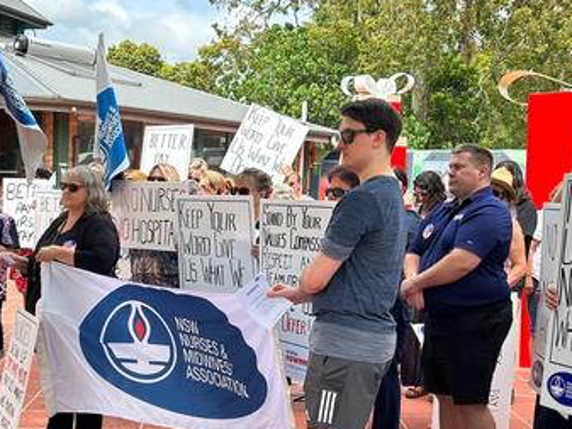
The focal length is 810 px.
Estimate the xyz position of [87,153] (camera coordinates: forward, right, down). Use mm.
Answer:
(21420, -5311, -1634)

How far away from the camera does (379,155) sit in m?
3.36

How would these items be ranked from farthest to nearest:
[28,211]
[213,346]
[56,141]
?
[56,141] > [28,211] > [213,346]

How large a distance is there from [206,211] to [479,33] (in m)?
21.1

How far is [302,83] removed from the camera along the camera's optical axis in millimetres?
28603

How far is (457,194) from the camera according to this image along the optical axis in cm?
435

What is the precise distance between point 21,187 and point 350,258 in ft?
22.5

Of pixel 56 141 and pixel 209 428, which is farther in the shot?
pixel 56 141

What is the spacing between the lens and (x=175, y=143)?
8748 millimetres

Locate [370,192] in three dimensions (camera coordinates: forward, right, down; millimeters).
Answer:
(3268, 343, -89)

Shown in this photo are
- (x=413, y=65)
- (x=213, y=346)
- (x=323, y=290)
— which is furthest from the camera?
(x=413, y=65)

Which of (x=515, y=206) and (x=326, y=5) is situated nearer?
(x=515, y=206)

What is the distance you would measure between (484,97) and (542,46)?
7.35 ft

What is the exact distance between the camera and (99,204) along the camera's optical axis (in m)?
4.91

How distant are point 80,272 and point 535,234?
3746 millimetres

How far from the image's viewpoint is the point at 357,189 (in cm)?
329

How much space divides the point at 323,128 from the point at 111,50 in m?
31.2

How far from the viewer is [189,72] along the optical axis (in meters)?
40.9

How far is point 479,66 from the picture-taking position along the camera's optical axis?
23.4 m

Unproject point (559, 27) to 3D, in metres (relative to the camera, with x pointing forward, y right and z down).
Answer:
(23.52, 7.92, -5.42)

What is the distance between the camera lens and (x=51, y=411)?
4.77m

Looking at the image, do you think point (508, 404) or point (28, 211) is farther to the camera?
point (28, 211)

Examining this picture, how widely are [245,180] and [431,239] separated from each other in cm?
196
